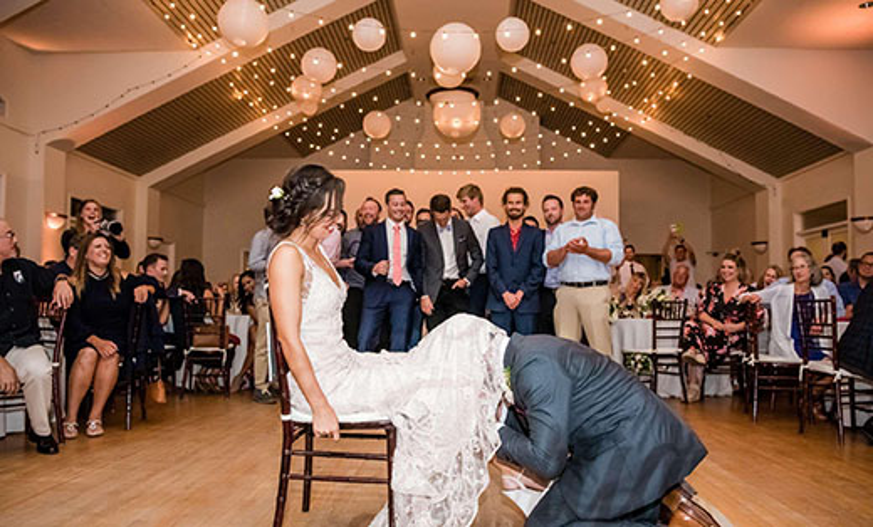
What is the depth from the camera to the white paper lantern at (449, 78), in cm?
813.3
